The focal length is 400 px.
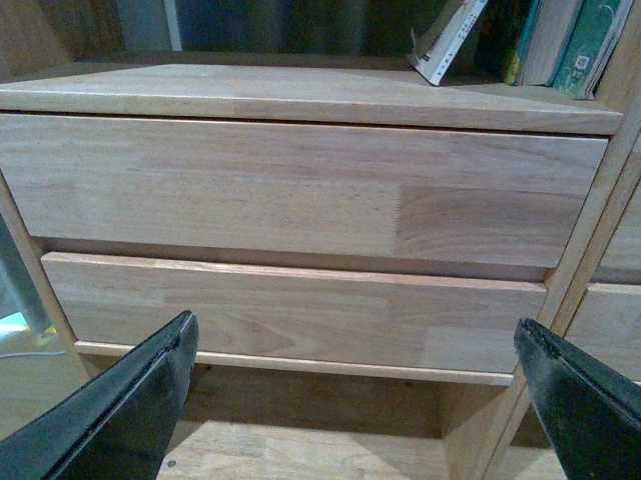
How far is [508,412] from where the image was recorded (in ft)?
1.726

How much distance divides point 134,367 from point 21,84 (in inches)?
16.71

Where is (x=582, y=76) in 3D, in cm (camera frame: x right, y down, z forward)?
(23.5, -15.1, 35.4)

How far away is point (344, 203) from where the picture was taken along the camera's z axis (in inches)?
14.81

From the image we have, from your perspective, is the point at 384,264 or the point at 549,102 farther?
the point at 384,264

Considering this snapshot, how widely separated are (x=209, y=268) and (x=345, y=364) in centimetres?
20.4

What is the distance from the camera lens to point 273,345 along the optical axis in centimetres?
48.8

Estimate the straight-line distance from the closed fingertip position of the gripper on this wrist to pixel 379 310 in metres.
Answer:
0.350

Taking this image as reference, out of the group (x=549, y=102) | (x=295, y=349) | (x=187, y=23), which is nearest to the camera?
(x=549, y=102)

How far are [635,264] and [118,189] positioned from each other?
51.6 centimetres

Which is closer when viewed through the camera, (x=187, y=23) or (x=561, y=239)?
(x=561, y=239)

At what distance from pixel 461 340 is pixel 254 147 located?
31.4cm

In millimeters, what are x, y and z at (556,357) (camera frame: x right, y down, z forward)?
(51, 24, 85)

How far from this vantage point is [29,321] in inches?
41.89

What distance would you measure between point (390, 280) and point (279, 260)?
11.9 centimetres

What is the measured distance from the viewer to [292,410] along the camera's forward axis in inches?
32.56

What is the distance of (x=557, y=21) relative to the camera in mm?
375

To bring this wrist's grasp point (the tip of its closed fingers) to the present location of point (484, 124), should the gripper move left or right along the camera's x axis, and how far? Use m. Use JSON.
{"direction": "right", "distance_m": 0.127}

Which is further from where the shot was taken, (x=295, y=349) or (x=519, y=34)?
(x=295, y=349)

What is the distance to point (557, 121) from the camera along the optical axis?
12.72 inches

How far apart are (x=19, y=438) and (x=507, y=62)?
0.488 m

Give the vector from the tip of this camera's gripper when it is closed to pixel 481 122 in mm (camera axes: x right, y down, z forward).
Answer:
(124, -123, 227)

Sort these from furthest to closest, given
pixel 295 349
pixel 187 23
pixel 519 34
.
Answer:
pixel 187 23, pixel 295 349, pixel 519 34

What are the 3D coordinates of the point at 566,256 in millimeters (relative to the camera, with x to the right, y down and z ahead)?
(241, 11, 389)

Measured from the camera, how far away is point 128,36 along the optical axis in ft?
1.998

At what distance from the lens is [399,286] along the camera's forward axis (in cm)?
42.3

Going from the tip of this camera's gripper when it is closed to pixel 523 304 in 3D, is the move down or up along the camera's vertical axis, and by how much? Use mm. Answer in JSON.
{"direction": "down", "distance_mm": 42}
